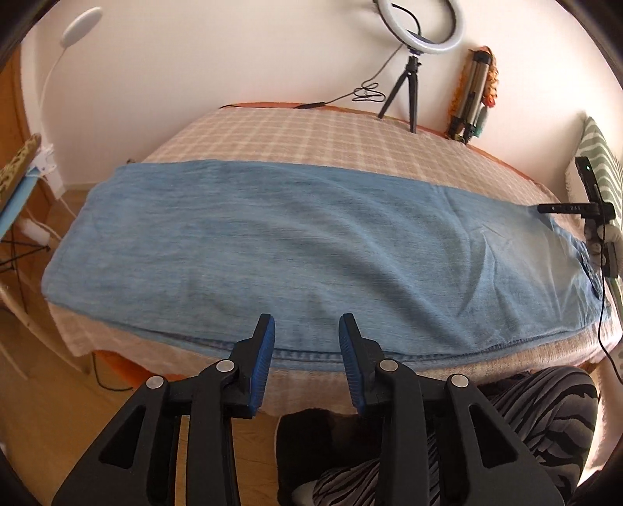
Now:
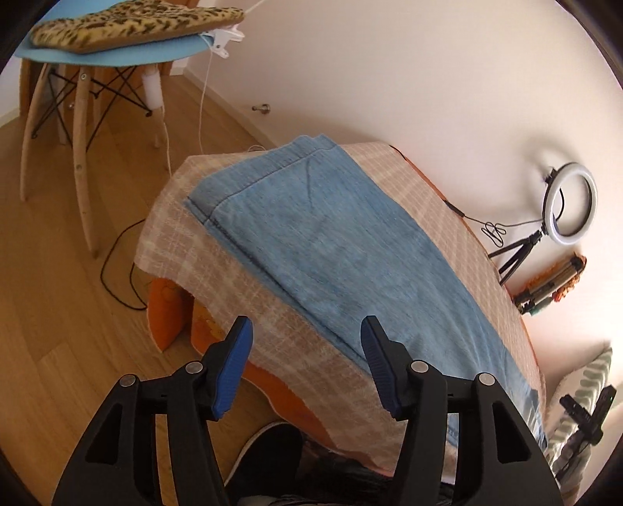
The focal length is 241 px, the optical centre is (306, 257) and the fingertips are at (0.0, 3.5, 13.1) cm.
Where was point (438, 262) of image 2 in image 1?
[246, 173]
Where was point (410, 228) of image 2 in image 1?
[198, 172]
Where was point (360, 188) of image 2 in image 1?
[136, 186]
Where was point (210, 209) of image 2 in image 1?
[47, 294]
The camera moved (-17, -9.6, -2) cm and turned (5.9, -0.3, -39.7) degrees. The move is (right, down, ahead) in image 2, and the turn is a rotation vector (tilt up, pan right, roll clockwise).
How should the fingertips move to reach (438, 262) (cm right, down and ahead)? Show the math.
Match in image 1: (246, 173)
Lens distortion: too large to triangulate
Depth ≈ 29.5 cm
Right of the camera ≈ 18.0 cm
Down from the camera ≈ 0.7 cm
Offset = (right, down, depth) - fingertips = (18.0, 0.7, 29.5) - (0.0, 3.5, 13.1) = (18.0, -2.8, 16.4) cm
Is that point where the fingertips would close? no
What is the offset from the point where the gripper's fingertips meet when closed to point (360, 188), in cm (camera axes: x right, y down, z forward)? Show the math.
Match in image 1: (136, 186)
Lens distortion: too large to triangulate
Depth ≈ 26.7 cm
Right of the camera ≈ 6.2 cm
Down from the camera ≈ -8.0 cm
Offset = (right, down, depth) - fingertips = (6.2, -8.0, 26.7) - (0.0, 3.5, 13.1) = (6.2, -11.5, 13.6) cm
Is that point where the fingertips would close? no
